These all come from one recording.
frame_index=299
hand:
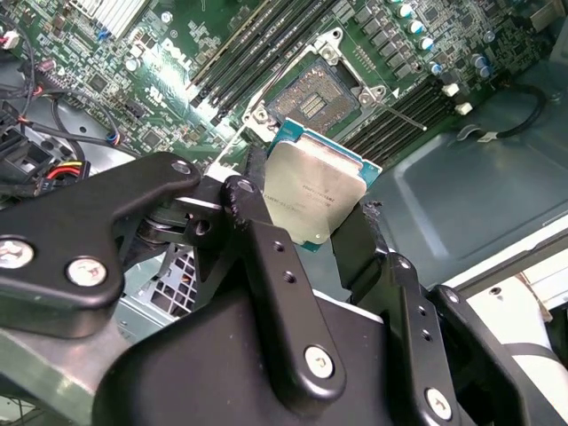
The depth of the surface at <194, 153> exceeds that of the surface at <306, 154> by 17 cm.
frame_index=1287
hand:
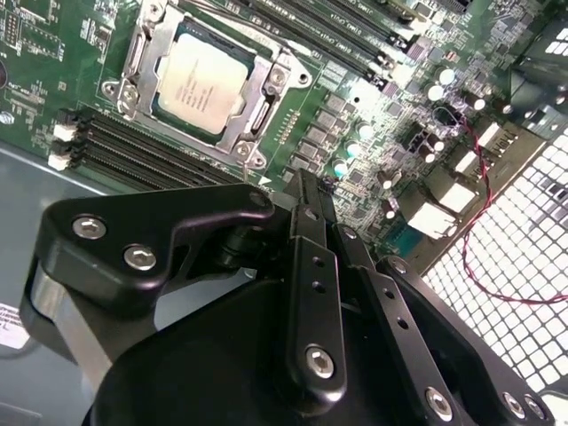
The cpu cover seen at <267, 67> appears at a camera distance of 18 cm.
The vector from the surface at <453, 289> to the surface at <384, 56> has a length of 13 cm.
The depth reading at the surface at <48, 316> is 7 cm.
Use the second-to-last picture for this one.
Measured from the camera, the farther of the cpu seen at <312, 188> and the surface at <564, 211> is the surface at <564, 211>.
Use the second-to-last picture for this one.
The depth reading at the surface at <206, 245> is 11 cm.
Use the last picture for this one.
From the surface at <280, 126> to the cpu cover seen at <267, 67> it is 3 cm.
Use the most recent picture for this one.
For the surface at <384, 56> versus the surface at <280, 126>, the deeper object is the surface at <280, 126>.
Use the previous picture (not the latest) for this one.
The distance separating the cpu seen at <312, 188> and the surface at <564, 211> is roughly 14 cm.
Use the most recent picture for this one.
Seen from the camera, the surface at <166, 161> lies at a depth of 22 cm.
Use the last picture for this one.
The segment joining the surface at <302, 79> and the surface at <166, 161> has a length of 10 cm.
